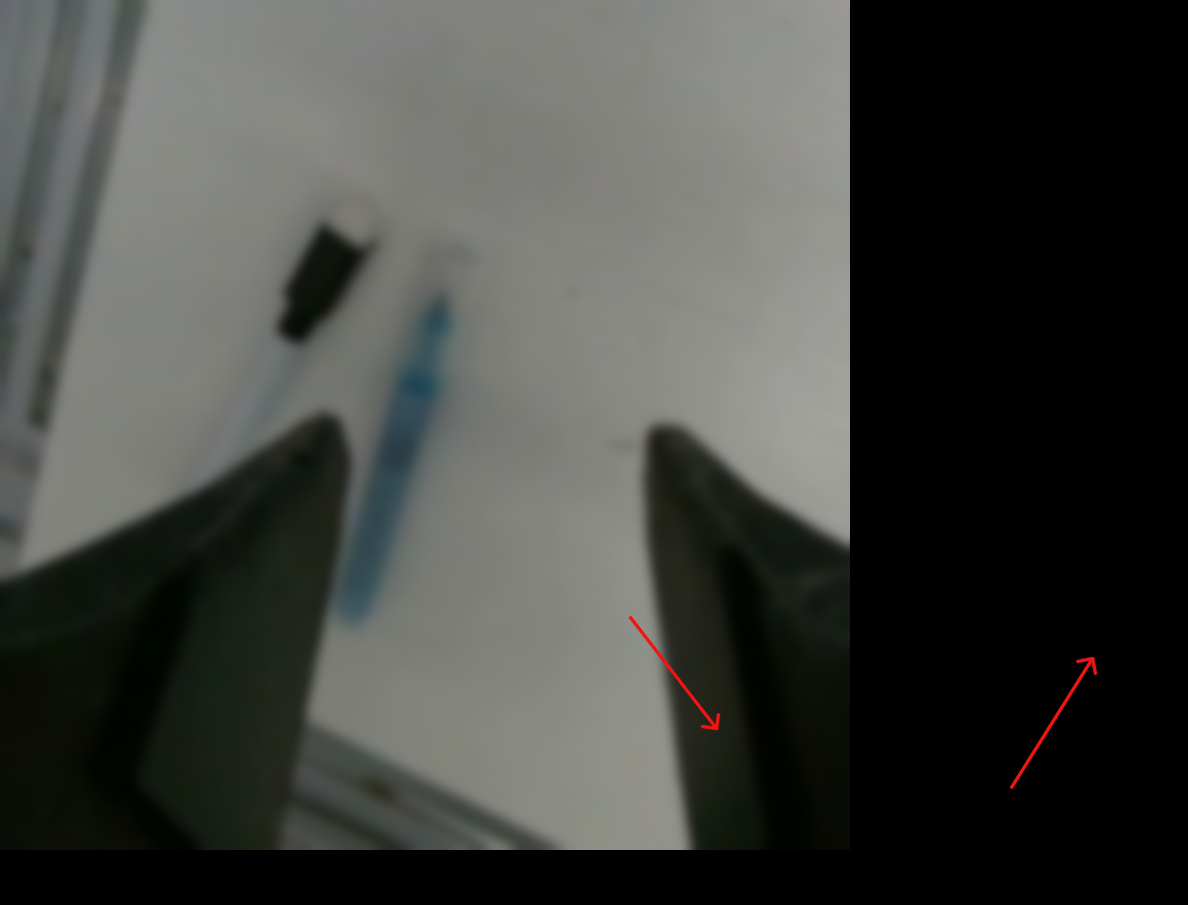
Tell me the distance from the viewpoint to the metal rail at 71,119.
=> Approx. 25.7 centimetres
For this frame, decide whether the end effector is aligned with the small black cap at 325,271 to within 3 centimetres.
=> No
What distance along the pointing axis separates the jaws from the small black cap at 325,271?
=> Approx. 7.8 centimetres
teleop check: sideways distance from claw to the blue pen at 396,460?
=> Left 2.9 centimetres
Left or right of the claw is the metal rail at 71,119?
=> Left
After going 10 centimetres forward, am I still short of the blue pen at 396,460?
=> No
